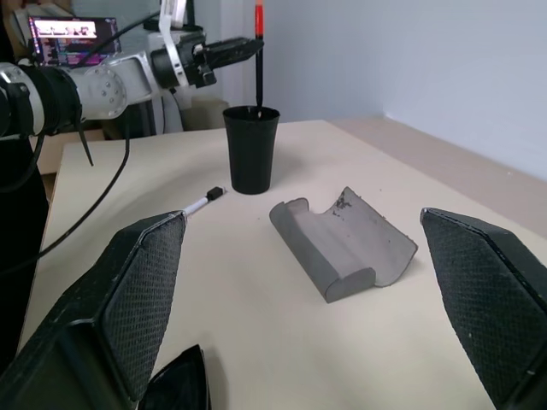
**What depth would a depth sensor at the camera report for the surface at (459, 201)?
a. 30 centimeters
b. 53 centimeters**
b.

**What's the camera's distance to the surface at (244, 260)?
a. 38 centimeters
b. 65 centimeters**
a.

**Which is farther out, the surface at (113, 391) or the surface at (318, 209)?
a. the surface at (318, 209)
b. the surface at (113, 391)**
a.

**distance camera the surface at (307, 263)
a. 35 centimeters
b. 60 centimeters
c. 102 centimeters**
a.

**Checking: how far is the surface at (234, 197) from my camera right now?
a. 14 centimeters
b. 50 centimeters
c. 26 centimeters**
b.

**Checking: how far is the surface at (502, 281) from the surface at (318, 209)?
a. 171 centimeters
b. 345 centimeters
c. 42 centimeters
d. 85 centimeters**
c.

